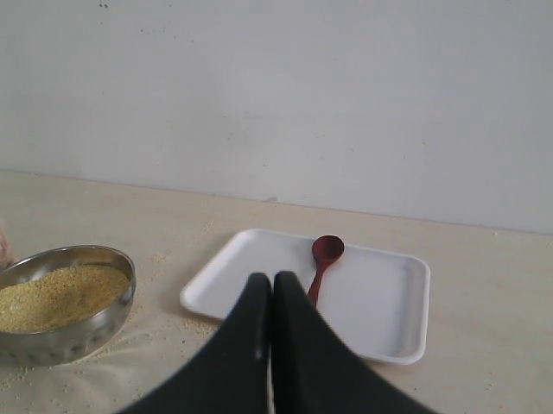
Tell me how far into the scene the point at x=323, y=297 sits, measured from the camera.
Roughly 49.4 centimetres from the viewpoint.
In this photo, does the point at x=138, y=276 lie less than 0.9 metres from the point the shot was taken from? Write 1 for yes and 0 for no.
1
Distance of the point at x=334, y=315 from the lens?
Maybe 46.6 centimetres.
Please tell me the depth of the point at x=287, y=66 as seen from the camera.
The point at x=287, y=66 sits about 64.0 centimetres away.
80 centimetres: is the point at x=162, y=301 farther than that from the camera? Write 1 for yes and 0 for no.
0
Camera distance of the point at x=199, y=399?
It's 6.2 centimetres away.
